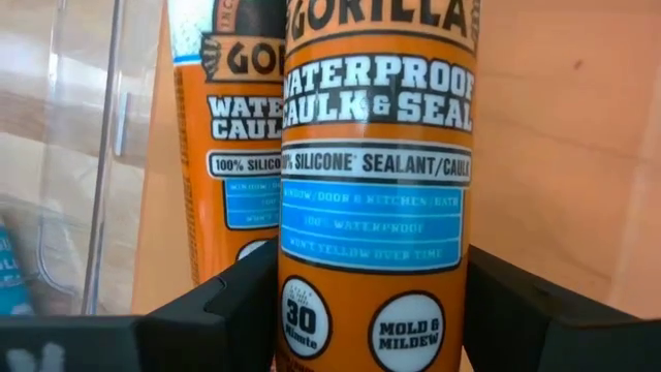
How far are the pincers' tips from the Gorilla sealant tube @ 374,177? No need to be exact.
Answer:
0.05 m
